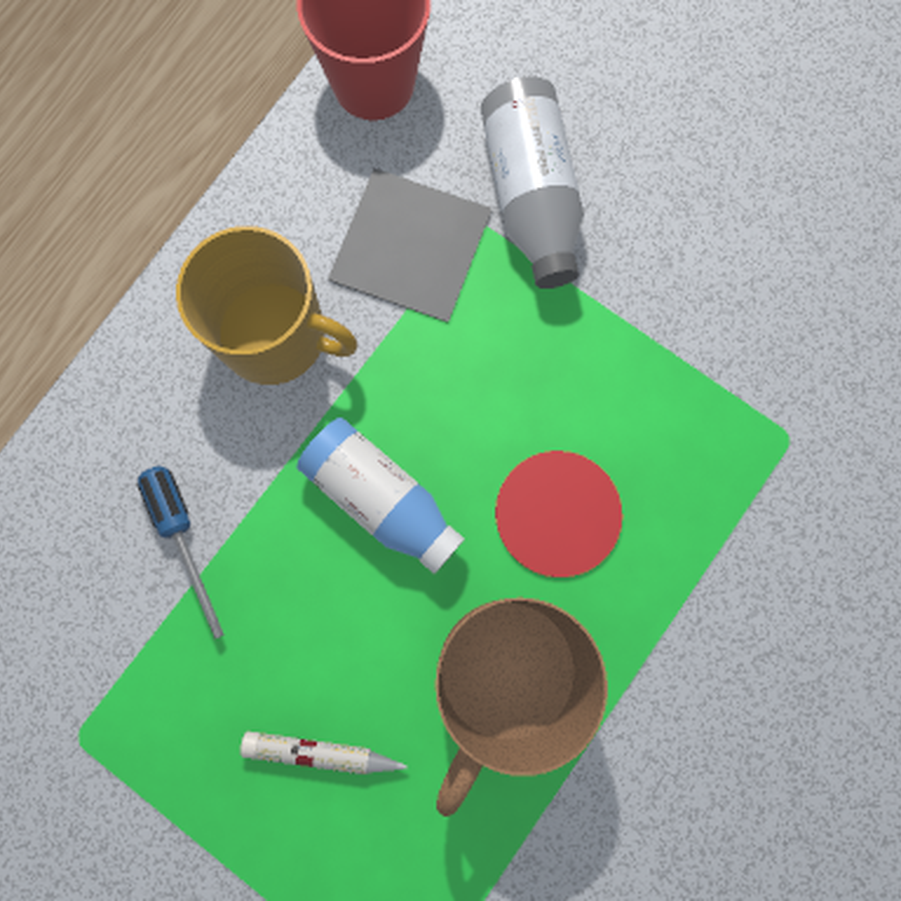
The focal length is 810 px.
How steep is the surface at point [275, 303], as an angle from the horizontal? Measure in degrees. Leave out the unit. 0
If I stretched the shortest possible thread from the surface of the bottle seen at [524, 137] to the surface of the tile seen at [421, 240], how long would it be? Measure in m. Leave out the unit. 0.011
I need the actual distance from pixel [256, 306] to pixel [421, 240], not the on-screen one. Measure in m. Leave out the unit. 0.126
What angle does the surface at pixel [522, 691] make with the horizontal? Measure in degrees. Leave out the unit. 0
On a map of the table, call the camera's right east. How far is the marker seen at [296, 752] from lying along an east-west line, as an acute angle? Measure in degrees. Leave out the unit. 7
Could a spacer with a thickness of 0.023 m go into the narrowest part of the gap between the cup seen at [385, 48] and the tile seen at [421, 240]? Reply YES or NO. YES
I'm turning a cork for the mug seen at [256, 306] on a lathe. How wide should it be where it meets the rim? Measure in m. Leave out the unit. 0.077
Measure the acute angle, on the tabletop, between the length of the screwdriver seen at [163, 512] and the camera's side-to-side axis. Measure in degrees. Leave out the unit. 65
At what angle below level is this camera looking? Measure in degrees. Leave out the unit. 80
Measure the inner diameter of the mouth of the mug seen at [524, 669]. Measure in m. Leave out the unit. 0.090
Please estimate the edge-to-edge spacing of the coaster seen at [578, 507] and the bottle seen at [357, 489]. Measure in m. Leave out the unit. 0.028
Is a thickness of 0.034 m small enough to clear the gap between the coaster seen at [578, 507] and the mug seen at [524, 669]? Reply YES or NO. NO
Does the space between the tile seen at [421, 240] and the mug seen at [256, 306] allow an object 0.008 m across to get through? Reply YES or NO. YES
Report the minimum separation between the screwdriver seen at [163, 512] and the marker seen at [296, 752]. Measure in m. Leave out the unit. 0.062
